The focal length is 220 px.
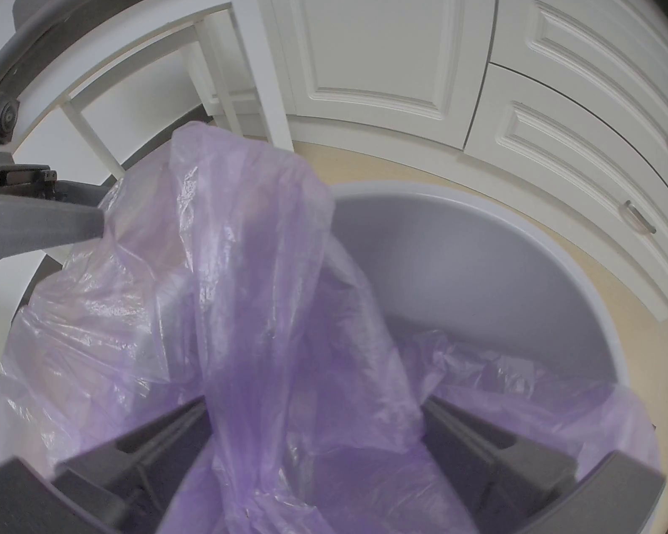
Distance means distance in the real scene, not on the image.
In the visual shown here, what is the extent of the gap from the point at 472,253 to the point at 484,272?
0.61 inches

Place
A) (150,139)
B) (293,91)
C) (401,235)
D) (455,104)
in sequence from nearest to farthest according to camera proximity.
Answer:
(401,235) < (455,104) < (293,91) < (150,139)

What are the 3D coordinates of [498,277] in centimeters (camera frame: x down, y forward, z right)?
(0.4, 10.8, 9.3)

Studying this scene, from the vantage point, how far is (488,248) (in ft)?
0.334

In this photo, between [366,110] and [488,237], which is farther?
[366,110]

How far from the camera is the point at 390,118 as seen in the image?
409mm

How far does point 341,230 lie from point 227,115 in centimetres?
58.2

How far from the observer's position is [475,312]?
0.448ft

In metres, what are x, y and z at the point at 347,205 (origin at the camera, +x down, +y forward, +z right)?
(-0.029, 0.102, 0.007)

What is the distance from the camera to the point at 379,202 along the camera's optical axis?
10.1 cm

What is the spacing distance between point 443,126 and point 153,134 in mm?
968

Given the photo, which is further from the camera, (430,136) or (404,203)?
(430,136)

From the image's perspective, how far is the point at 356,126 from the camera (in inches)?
18.47

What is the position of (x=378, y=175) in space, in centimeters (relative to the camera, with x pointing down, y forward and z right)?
(-20.7, 48.1, 10.3)

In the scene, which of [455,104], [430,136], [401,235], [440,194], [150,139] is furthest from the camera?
[150,139]

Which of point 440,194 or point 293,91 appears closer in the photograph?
point 440,194

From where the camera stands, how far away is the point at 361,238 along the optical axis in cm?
12.0

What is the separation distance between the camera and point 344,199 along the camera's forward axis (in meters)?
0.099

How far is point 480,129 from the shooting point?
1.086 ft

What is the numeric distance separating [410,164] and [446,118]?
0.143 meters

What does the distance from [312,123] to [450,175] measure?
35.8cm

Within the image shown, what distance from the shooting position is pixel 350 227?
11.3cm
